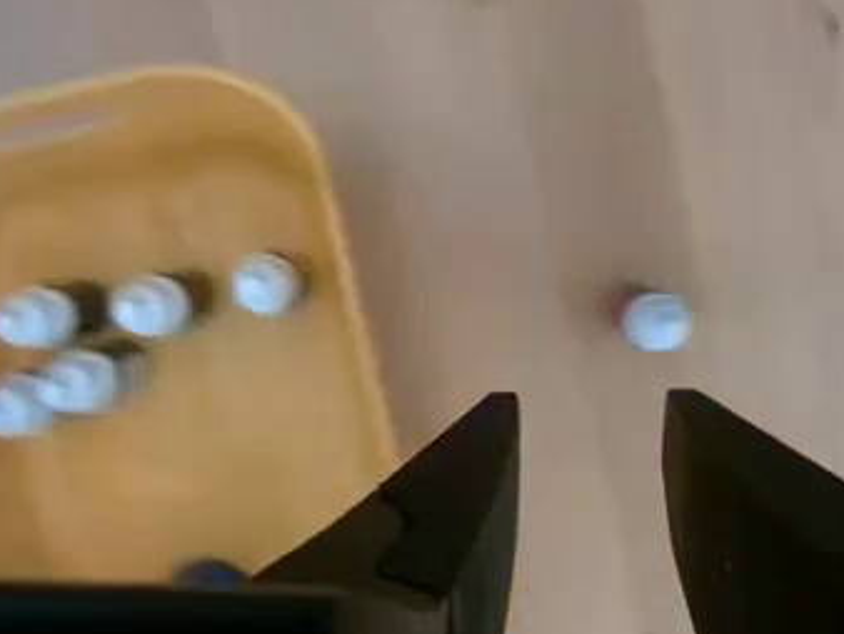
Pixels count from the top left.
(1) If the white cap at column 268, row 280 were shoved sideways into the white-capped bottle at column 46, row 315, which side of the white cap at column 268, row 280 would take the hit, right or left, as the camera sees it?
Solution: Left.
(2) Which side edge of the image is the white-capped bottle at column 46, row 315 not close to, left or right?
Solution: Right.
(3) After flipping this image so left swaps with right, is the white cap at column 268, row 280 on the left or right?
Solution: Right.
